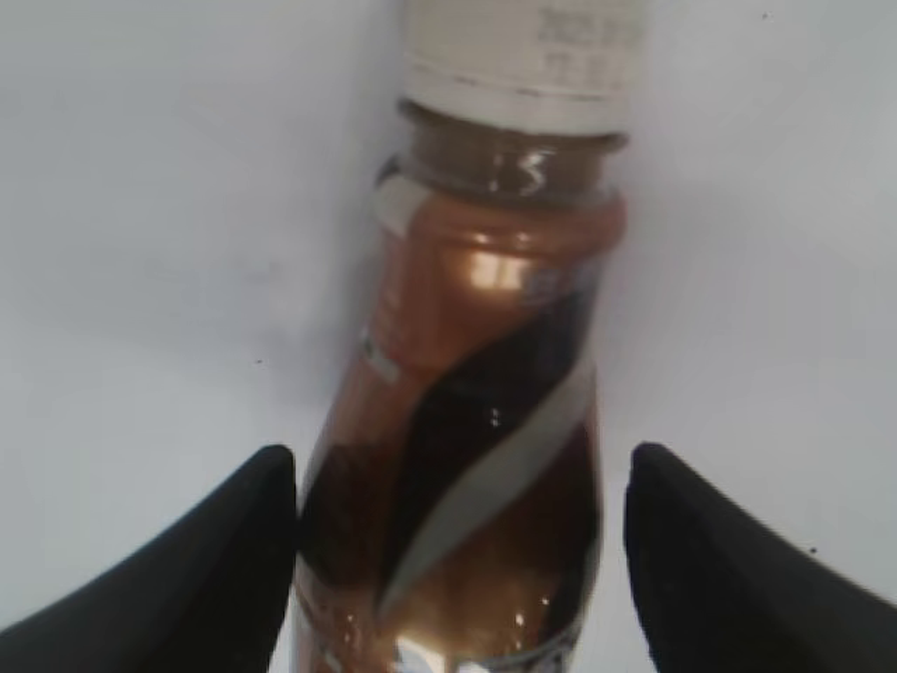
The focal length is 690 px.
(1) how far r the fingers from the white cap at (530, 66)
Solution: 7.4 cm
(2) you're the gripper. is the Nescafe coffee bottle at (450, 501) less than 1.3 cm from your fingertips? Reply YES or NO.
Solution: NO
